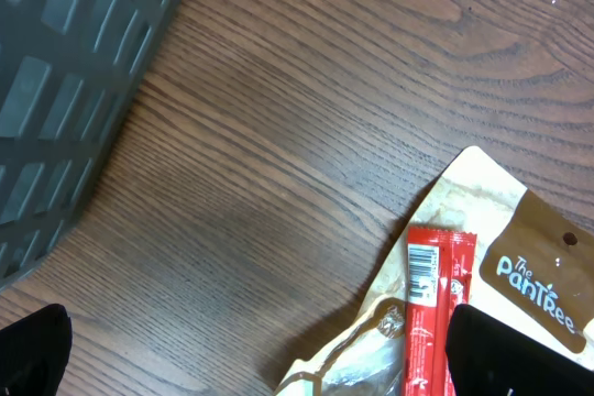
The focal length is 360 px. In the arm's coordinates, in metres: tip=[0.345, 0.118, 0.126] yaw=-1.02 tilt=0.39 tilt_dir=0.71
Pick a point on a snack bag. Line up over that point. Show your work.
Snack bag: at (536, 284)
Where the gripper would land: (266, 238)
Gap right in the picture ≈ 0.151 m
Gap up in the picture ≈ -0.019 m
Picture right, in the arm's axes = (cos(yaw), sin(yaw)) = (cos(-1.02), sin(-1.02)) = (0.523, -0.852)
Picture up, in the arm's axes = (-sin(yaw), cos(yaw)) = (0.852, 0.523)
Move = gap right · picture right + gap up · picture up = 0.151 · (0.523, -0.852) + (-0.019) · (0.852, 0.523) = (0.063, -0.139) m
Target = tip + move = (0.345, 0.118) + (0.063, -0.139) = (0.408, -0.021) m
Length of the move = √(0.063² + (-0.139)²) = 0.153 m
Lined up before the move (within 0.02 m)? 0.153 ≥ 0.02, so no
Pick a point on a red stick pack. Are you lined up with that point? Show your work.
Red stick pack: at (441, 249)
Where the gripper would land: (266, 238)
Gap right in the picture ≈ 0.096 m
Gap up in the picture ≈ 0.001 m
Picture right, in the arm's axes = (cos(yaw), sin(yaw)) = (cos(-1.02), sin(-1.02)) = (0.523, -0.852)
Picture up, in the arm's axes = (-sin(yaw), cos(yaw)) = (0.852, 0.523)
Move = gap right · picture right + gap up · picture up = 0.096 · (0.523, -0.852) + 0.001 · (0.852, 0.523) = (0.051, -0.081) m
Target = tip + move = (0.345, 0.118) + (0.051, -0.081) = (0.396, 0.037) m
Length of the move = √(0.051² + (-0.081)²) = 0.096 m
Lined up (within 0.02 m)? 0.096 ≥ 0.02, so no
